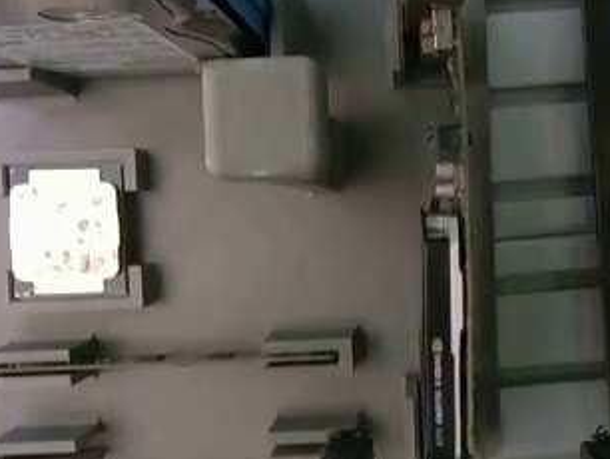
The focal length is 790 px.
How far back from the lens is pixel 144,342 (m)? 0.346
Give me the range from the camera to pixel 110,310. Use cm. 34.6
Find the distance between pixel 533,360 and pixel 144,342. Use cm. 16.6
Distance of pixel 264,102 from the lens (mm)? 194
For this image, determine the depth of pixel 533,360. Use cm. 32.9
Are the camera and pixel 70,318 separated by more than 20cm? yes
